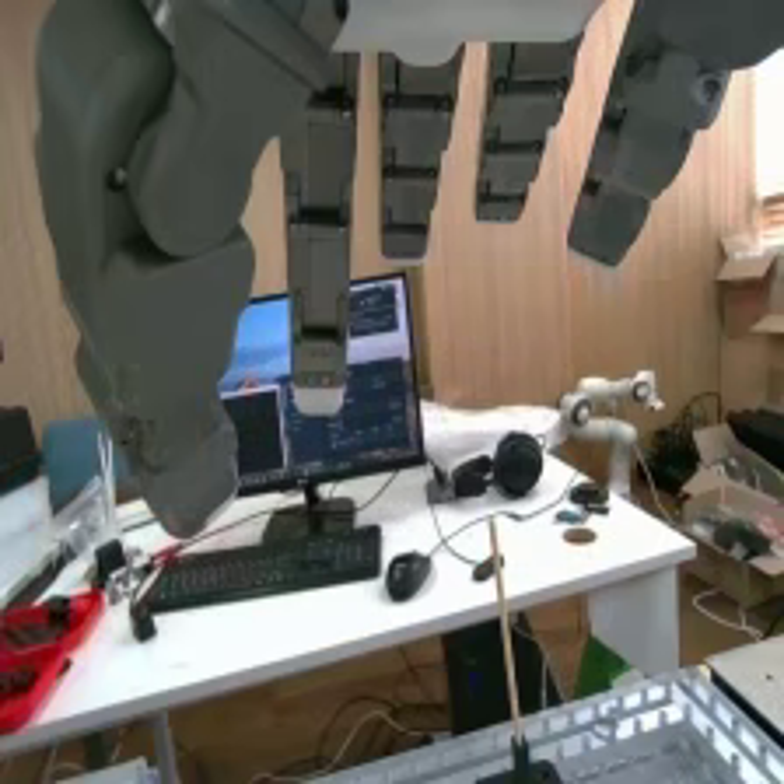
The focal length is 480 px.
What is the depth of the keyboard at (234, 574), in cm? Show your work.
Real span ≈ 42.0 cm
Edge pixels: (150, 588), (378, 552)
Span in the image = √((378 − 150)² + (588 − 552)²) = 231 px
Distance from the camera = focal length × real span / span in the image = 480 × 42.0 / 231 = 87.3 cm
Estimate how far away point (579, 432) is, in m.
2.543
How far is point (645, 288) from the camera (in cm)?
284.6
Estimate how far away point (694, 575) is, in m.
2.098
